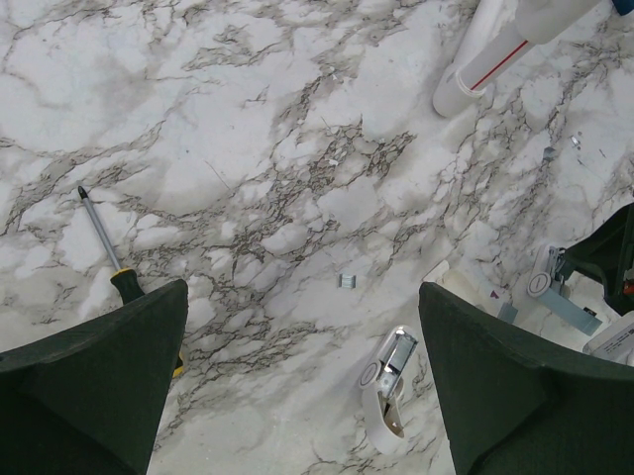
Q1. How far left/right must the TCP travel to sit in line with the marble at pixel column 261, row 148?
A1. Around 4.5 cm left.

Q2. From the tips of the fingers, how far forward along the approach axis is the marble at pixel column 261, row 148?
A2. Approximately 19.8 cm.

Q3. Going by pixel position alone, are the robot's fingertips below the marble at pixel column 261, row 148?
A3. Yes.

